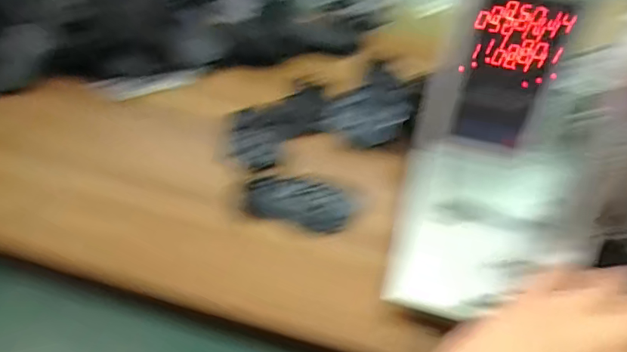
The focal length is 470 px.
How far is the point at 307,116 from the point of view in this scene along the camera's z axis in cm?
56.3

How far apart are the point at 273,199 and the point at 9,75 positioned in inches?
19.50

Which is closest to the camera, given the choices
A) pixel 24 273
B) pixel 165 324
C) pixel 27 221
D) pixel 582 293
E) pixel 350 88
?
pixel 582 293

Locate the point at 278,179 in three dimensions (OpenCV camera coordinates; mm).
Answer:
(-35, 3, 469)

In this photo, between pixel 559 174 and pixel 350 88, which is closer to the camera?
pixel 559 174

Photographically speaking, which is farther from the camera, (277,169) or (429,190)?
(277,169)

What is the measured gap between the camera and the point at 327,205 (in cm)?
45.3

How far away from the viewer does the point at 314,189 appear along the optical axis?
46.6 cm

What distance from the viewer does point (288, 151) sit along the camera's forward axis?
0.512m

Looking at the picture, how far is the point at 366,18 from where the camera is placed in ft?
2.596

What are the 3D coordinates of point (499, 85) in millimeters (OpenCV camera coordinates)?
(176, -85, 442)

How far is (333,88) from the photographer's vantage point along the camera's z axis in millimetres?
610

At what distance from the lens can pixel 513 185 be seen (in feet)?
1.433

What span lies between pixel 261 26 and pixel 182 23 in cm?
15.1

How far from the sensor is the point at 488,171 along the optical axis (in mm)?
449

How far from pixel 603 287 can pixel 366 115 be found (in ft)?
1.170

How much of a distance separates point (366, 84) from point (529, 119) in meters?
0.237

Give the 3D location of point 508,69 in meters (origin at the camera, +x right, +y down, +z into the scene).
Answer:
(0.180, -0.098, 0.433)

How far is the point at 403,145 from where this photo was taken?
0.535m

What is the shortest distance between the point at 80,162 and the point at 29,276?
0.526 ft

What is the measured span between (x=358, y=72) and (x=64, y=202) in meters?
0.415

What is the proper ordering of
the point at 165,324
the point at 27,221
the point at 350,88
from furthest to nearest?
the point at 165,324 > the point at 350,88 > the point at 27,221
